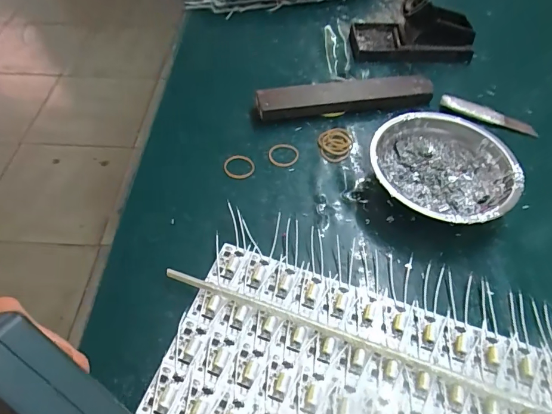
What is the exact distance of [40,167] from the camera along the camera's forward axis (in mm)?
1406

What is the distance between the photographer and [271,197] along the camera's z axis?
0.37m

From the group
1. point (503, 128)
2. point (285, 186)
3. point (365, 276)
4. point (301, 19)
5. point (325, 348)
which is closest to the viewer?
point (325, 348)

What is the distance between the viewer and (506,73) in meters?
0.49

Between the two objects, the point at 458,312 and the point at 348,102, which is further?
the point at 348,102

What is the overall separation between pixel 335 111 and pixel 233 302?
240 mm

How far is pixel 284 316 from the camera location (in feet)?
0.96

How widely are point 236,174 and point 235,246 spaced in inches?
3.29

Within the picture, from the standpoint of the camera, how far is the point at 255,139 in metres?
0.41

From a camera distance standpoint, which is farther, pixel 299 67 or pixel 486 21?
pixel 486 21

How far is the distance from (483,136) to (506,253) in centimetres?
11.3

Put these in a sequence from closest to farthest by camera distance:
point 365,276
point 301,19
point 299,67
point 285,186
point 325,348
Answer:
1. point 325,348
2. point 365,276
3. point 285,186
4. point 299,67
5. point 301,19

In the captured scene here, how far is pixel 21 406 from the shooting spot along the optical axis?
0.14 m

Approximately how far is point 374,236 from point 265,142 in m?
0.15

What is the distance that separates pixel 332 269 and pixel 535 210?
0.20 metres

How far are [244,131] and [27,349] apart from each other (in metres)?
0.30

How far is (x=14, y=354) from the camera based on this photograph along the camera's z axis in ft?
0.48

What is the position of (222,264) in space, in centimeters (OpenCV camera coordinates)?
(-4.4, 4.7, 32.5)

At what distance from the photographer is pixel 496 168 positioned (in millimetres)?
365

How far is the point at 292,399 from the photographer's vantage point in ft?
0.87

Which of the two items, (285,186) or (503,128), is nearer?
(285,186)

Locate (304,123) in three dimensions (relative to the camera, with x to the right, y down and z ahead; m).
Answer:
(0.031, -0.089, 0.425)

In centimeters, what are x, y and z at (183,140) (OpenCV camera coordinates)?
(-9.4, -6.7, 40.2)
